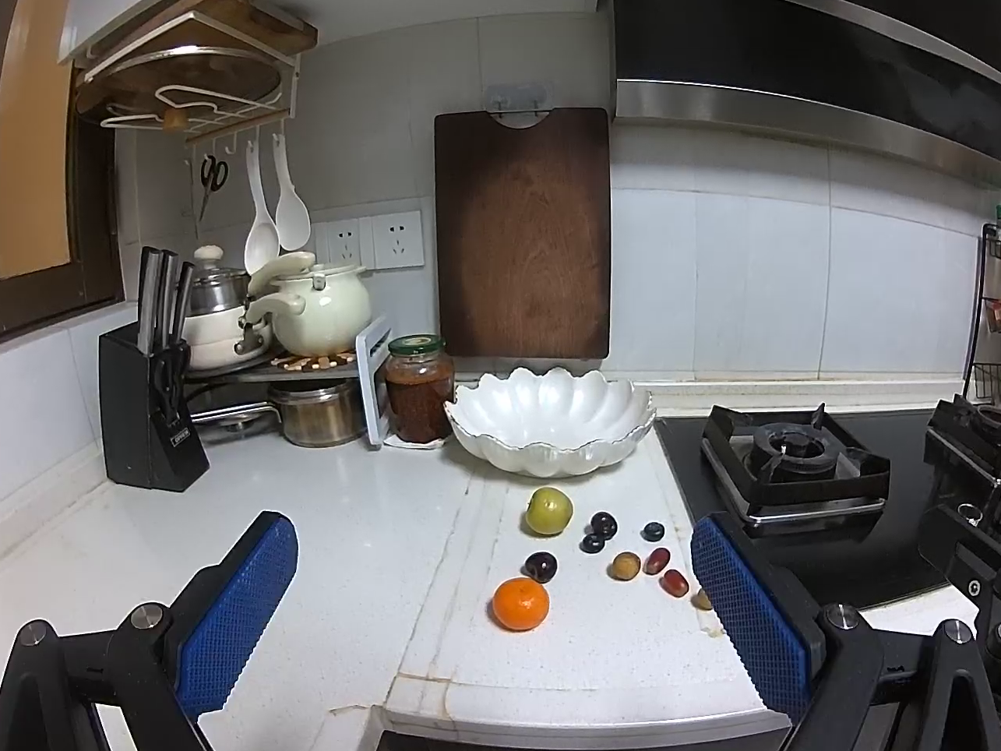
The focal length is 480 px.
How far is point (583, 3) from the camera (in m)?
0.56
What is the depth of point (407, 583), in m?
0.41
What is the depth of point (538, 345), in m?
0.75
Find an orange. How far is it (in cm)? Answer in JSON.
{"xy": [519, 603], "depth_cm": 34.5}
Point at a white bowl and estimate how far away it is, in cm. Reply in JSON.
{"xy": [558, 424], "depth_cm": 72.6}
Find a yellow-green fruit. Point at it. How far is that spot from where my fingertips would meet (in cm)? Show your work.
Where the fingertips would meet: at (492, 501), depth ≈ 13.1 cm
Yellow-green fruit: at (548, 511), depth ≈ 45.9 cm
Forward = object depth − fingertip depth = 45.9 − 13.1 = 32.8 cm
Right of the fingertips ≈ 5.5 cm
Down from the fingertips ≈ 9.9 cm
Straight-line distance = √(forward² + right² + down²) = √(32.8² + 5.5² + 9.9²) = 34.7 cm
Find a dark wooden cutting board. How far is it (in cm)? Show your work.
Position in the image: (523, 202)
Opposite edges: (436, 234), (610, 233)
Span in pixels = √((610 − 436)² + (234 − 233)²) = 174 px
True span ≈ 26.7 cm
Distance from the camera = focal length × true span ÷ span in pixels = 480 × 26.7 ÷ 174 = 73.7 cm
